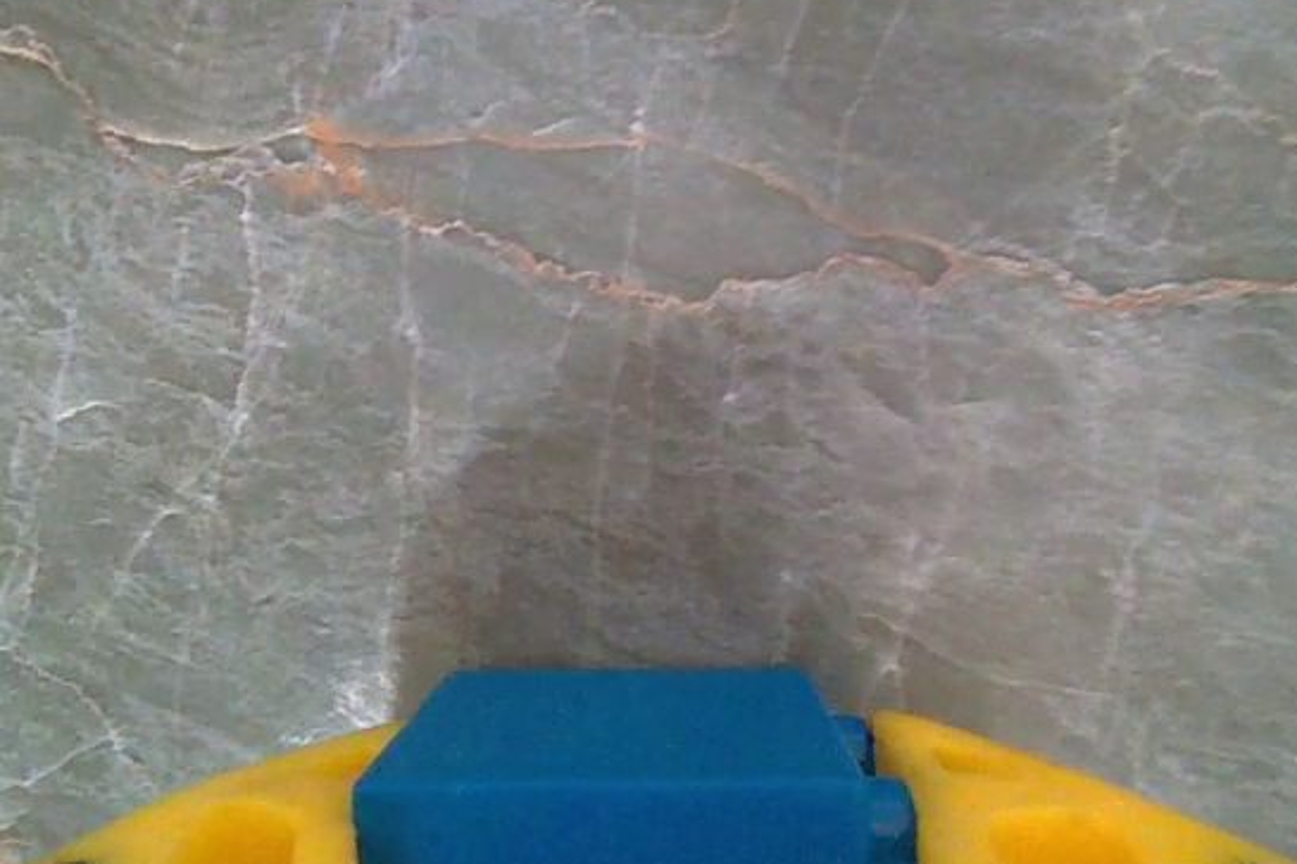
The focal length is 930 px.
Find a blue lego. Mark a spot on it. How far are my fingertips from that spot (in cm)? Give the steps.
Where the fingertips would meet: at (660, 765), depth ≈ 9.3 cm
Blue lego: at (577, 829), depth ≈ 7.3 cm
Ahead = object depth - fingertip depth = 7.3 - 9.3 = -2.0 cm
Right of the fingertips ≈ -0.7 cm
Down from the fingertips ≈ -0.3 cm
Total distance = √(ahead² + right² + down²) = √((-2.0)² + (-0.7)² + (-0.3)²) = 2.1 cm
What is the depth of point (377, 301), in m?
0.10
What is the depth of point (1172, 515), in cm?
10.0
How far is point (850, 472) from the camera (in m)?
0.10
